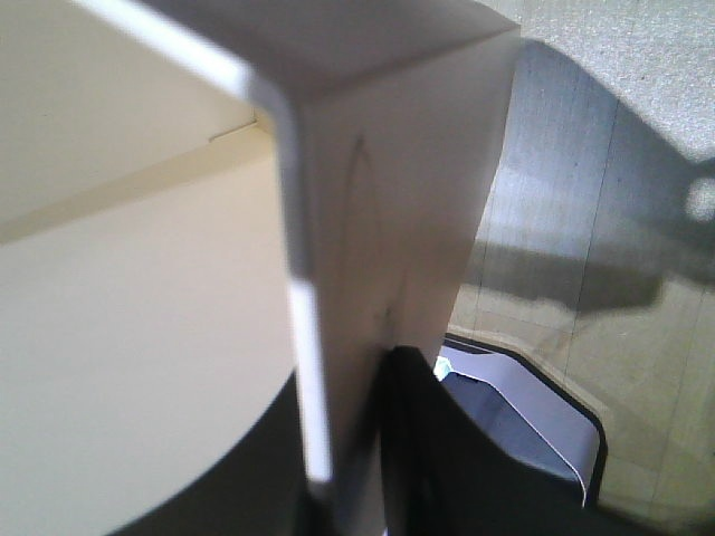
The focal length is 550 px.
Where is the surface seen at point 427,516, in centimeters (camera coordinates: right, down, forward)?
(0.8, 3.3, 6.9)

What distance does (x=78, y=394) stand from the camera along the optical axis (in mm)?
238

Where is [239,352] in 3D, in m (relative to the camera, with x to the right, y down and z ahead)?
(-0.061, 0.051, 0.276)

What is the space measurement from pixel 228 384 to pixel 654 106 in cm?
58.1

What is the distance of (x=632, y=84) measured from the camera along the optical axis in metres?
0.630

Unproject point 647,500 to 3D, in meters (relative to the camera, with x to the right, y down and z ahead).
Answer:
(0.423, 0.370, 0.827)

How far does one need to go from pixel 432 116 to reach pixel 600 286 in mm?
702

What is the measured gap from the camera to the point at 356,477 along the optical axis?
0.104m

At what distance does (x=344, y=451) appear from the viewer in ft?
0.318

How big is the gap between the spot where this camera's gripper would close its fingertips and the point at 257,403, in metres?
0.151

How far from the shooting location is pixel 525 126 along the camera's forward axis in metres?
0.715

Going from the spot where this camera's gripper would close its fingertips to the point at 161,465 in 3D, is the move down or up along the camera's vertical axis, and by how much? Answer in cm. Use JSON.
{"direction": "down", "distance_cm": 5.6}

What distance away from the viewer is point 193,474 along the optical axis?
0.726ft

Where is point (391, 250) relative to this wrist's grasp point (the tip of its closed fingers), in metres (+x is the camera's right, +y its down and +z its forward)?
(0.007, -0.030, 0.000)

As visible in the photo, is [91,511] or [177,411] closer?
[91,511]

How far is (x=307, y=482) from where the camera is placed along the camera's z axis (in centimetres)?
7.2

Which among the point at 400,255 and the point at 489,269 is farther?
the point at 489,269

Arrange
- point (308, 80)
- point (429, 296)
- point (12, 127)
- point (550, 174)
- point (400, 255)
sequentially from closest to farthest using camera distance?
point (308, 80) → point (400, 255) → point (429, 296) → point (12, 127) → point (550, 174)

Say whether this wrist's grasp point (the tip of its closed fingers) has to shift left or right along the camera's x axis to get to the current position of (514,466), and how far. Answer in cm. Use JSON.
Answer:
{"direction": "right", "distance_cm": 2.2}

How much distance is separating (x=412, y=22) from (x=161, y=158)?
13.71 inches

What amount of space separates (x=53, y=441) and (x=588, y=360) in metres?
0.738

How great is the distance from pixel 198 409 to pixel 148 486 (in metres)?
0.038

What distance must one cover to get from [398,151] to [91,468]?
18.3 centimetres

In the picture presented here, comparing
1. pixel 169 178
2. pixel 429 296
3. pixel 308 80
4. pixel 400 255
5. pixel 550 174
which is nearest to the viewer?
pixel 308 80

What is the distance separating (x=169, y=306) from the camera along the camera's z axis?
0.291 metres

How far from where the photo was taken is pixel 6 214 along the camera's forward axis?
34.6 cm

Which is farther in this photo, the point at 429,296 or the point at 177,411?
the point at 177,411
